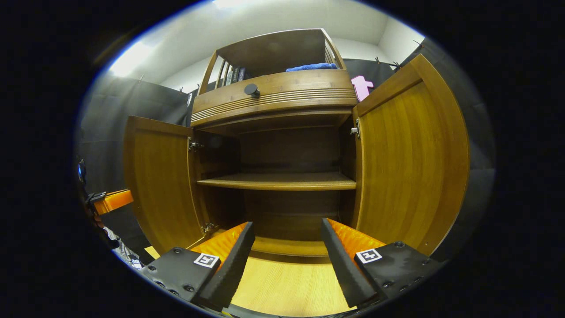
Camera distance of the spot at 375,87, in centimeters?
~79.1 cm
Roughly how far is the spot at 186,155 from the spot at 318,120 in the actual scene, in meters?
~0.499 m
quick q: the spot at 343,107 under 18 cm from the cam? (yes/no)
no
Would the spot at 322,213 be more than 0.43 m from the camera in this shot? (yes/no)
yes
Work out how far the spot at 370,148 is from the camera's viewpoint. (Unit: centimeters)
~27.1 cm
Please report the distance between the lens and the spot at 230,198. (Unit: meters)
~0.696 m
